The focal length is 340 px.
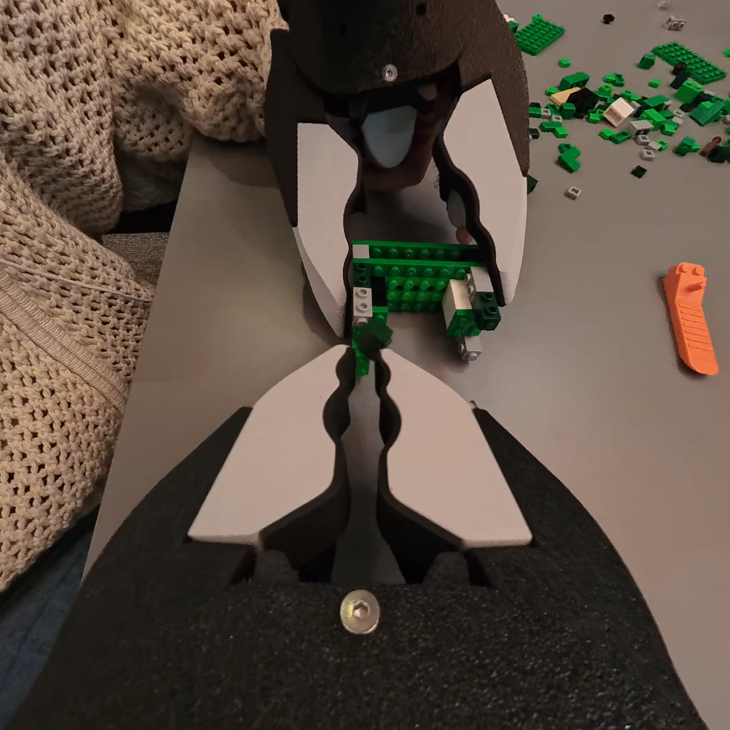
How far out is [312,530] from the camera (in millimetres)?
67

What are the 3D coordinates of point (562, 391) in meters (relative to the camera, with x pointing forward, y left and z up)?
(0.176, -0.102, -0.014)

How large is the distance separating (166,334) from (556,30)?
18.13 inches

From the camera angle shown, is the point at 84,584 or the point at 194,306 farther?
the point at 194,306

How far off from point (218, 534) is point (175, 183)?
34.3cm

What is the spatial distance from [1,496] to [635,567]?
0.31 m

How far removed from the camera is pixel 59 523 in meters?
0.19

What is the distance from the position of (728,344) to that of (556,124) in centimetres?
20.6

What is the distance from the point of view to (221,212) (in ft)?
0.71

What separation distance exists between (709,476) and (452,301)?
0.483ft

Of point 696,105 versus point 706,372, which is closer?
point 706,372

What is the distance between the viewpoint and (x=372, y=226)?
219 mm

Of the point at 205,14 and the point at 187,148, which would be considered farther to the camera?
the point at 187,148

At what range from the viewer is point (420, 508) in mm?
67

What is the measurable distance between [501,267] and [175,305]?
0.17m

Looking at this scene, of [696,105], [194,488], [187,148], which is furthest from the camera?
[696,105]

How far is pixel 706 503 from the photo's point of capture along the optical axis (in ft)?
0.51

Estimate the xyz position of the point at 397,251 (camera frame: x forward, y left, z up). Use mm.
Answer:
(171, -16, 56)

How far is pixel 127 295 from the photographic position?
237 mm

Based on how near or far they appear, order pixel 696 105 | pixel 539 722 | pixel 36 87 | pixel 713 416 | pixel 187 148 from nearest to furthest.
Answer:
pixel 539 722 < pixel 713 416 < pixel 36 87 < pixel 187 148 < pixel 696 105

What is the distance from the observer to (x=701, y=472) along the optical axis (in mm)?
160

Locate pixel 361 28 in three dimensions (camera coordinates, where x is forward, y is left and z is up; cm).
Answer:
(13.6, 0.1, 13.0)

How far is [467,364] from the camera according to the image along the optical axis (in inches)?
7.03
